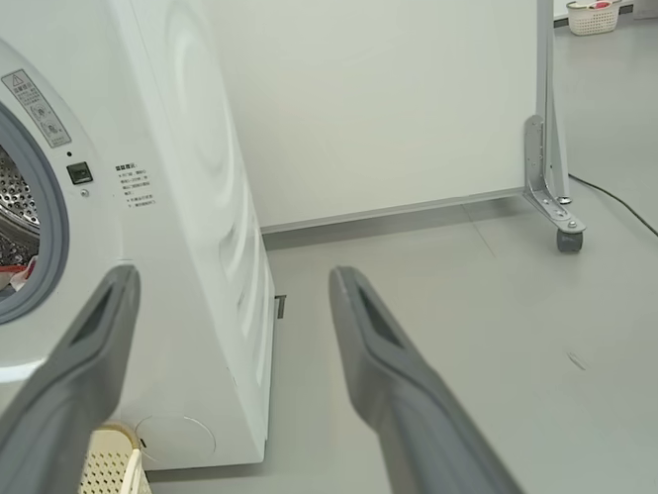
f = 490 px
In camera coordinates, point (499,250) has a depth of 1.040m.
In camera coordinates, the white partition at (375,58) has a depth of 1.026m.
In camera coordinates, point (190,484) has a depth of 0.620m.
In camera coordinates, point (171,92) has a depth of 0.505m.
In camera coordinates, point (430,322) has a depth of 0.865m.
In camera coordinates, point (466,53) has a depth of 1.042m.
Point (59,38) appears at a camera distance of 0.378m.
